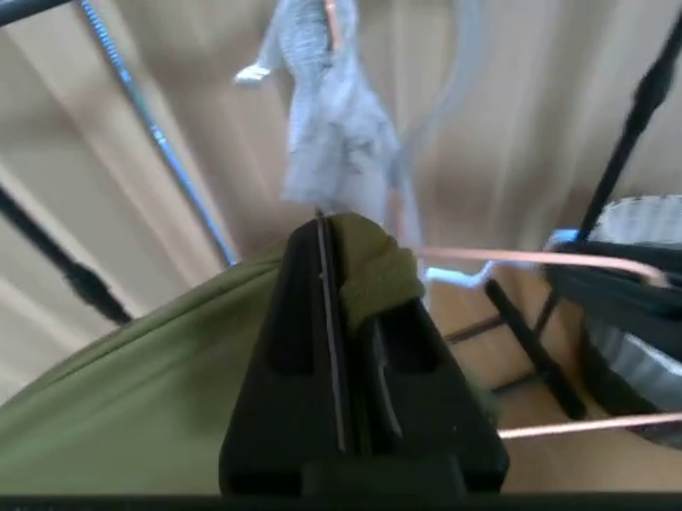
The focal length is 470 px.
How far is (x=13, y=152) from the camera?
609 mm

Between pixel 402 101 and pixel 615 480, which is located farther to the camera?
pixel 615 480

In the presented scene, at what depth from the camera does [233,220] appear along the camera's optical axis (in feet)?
2.86

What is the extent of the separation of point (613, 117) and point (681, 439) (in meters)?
0.66

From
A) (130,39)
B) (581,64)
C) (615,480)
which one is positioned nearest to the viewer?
(130,39)

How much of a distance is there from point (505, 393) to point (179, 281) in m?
0.84

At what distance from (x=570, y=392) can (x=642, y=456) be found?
181 mm

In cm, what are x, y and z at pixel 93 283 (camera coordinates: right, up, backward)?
(-28.7, -3.2, -50.9)

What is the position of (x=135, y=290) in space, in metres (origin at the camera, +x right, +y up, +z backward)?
(-0.432, -0.074, -0.932)

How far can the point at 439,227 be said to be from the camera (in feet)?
3.33

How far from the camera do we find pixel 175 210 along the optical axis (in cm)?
79.8

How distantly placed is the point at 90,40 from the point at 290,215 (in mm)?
472

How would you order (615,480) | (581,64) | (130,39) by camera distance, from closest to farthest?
(130,39)
(581,64)
(615,480)

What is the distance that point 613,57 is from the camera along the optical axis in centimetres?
76.3

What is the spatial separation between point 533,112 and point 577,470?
78.6cm

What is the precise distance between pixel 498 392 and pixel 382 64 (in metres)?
0.89

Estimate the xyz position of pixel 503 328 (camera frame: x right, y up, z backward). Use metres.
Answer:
(0.437, -0.199, -1.284)

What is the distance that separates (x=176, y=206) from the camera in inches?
31.18

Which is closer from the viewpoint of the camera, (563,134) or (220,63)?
(220,63)

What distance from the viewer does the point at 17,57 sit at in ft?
1.71

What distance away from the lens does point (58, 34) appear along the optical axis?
0.52 metres

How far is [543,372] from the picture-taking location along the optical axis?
3.927 feet

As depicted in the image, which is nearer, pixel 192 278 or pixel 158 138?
pixel 158 138
